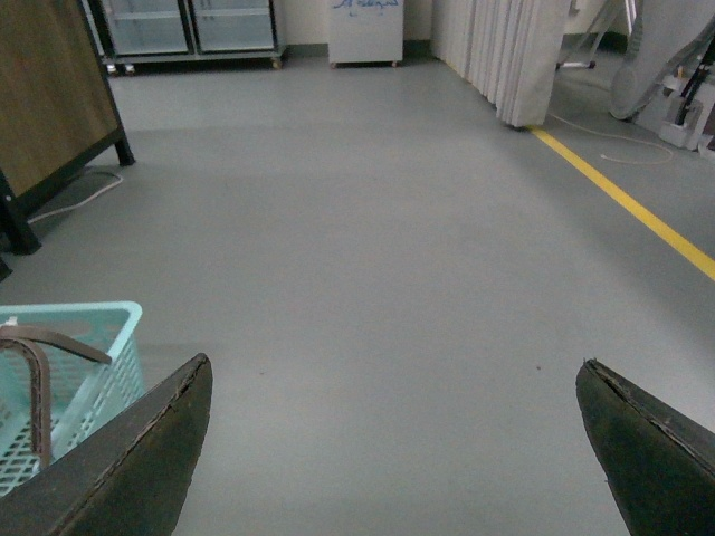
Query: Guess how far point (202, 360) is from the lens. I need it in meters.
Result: Roughly 0.094 m
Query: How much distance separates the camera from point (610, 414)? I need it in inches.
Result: Roughly 3.4 in
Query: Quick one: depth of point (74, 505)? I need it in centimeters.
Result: Roughly 5.9 cm
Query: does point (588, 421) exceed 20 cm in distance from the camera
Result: Nope
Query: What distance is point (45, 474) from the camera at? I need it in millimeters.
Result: Roughly 64 mm
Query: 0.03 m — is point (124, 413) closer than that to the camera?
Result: Nope
